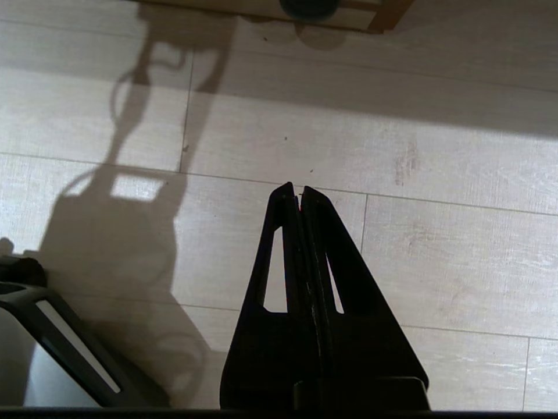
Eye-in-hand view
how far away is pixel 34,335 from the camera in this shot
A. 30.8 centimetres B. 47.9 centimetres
A

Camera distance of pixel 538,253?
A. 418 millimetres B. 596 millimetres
B

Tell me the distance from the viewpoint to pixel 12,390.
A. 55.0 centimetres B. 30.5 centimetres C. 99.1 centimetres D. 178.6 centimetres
B

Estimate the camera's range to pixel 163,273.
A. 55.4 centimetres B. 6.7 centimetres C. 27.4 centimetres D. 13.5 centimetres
A

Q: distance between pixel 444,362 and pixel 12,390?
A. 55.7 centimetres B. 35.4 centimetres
A

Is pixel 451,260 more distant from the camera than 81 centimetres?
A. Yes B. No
B

